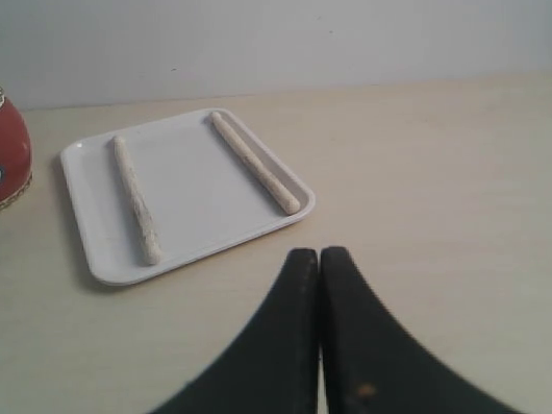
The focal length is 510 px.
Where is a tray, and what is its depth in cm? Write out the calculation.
Pixel: (187, 186)
Edge pixels: (75, 221), (280, 162)
Size in the image = √((280 − 75)² + (221 − 162)²) = 213 px
True size ≈ 19.9 cm
Distance from the camera = focal length × true size ÷ size in the image = 510 × 19.9 ÷ 213 = 47.6 cm
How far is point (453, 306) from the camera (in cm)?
37.4
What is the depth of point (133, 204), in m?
0.48
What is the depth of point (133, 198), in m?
0.49
